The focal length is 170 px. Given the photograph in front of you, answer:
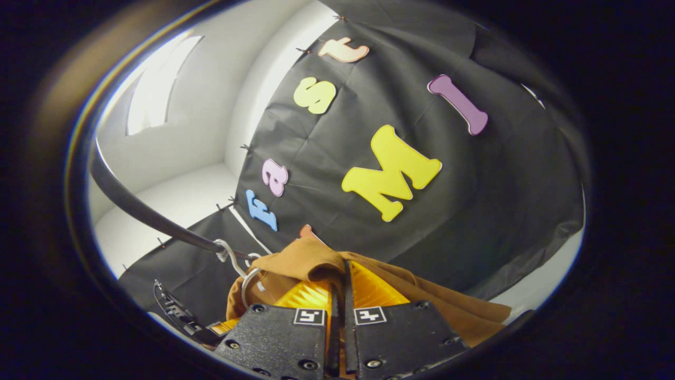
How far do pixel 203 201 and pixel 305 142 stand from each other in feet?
5.27

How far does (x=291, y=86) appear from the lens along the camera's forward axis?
70.0 centimetres

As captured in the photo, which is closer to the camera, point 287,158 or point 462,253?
point 462,253

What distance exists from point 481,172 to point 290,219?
3.198 ft

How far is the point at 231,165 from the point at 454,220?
2.34m

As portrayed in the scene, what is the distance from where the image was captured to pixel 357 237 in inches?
30.29

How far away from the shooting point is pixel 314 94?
66.4 cm

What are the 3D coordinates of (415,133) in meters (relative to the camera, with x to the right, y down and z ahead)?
(0.279, -0.248, 0.533)

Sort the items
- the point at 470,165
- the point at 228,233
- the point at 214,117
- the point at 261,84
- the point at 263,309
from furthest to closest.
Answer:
the point at 214,117 > the point at 261,84 > the point at 228,233 > the point at 470,165 > the point at 263,309

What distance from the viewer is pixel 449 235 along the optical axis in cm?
57.0

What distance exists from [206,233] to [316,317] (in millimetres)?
1326

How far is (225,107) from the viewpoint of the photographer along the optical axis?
1.42 m

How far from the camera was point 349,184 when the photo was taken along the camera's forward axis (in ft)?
2.32

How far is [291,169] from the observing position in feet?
2.77

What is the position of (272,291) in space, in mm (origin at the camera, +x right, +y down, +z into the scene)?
(-72, 121, 146)

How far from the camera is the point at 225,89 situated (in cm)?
119.5

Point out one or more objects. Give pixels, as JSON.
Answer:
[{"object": "rail", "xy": [142, 211]}]

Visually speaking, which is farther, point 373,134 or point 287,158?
point 287,158
